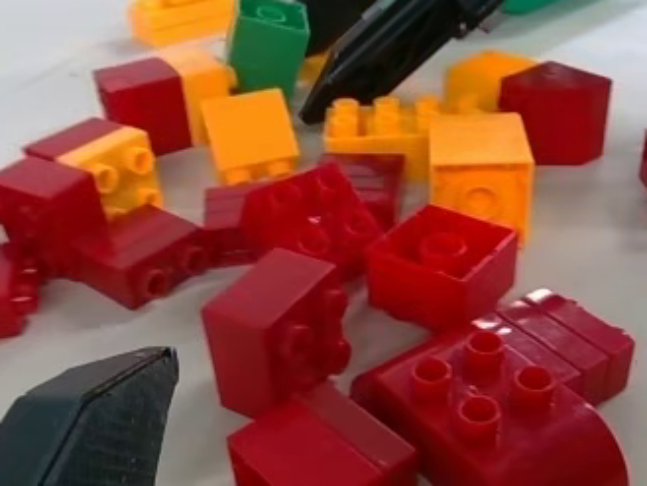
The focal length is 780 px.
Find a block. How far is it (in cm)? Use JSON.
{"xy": [268, 40], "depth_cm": 31.6}
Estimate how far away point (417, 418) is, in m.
0.17
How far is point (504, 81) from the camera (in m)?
0.28
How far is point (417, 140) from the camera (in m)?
0.29
